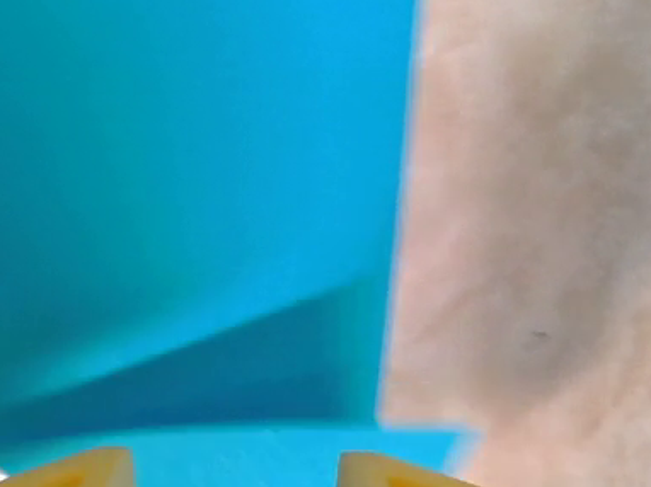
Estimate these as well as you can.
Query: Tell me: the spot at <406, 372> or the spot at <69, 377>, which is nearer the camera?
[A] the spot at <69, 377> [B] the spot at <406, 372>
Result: [A] the spot at <69, 377>
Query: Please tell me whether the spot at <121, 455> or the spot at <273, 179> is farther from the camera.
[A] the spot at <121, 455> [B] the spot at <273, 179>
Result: [B] the spot at <273, 179>
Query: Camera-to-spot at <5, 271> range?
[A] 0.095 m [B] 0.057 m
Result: [A] 0.095 m
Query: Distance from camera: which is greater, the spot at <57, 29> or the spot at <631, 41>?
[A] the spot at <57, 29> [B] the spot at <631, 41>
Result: [B] the spot at <631, 41>
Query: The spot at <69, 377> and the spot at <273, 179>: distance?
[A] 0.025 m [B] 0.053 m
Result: [B] 0.053 m
